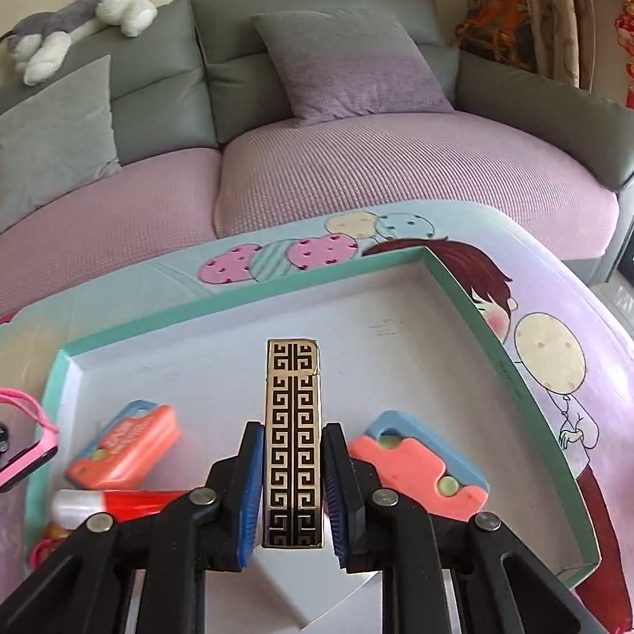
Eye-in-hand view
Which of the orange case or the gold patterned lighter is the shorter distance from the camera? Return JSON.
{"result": "gold patterned lighter"}
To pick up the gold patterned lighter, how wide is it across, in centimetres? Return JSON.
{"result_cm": 1.8}
